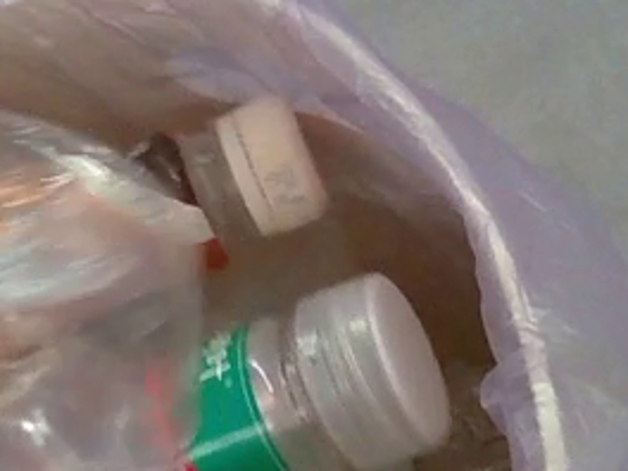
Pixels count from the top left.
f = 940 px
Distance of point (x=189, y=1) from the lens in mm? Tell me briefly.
Depth: 203 millimetres.
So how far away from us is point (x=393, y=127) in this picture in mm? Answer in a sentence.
Its depth is about 163 millimetres.
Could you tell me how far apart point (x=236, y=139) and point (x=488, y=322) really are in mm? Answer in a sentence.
The distance is about 94 millimetres.
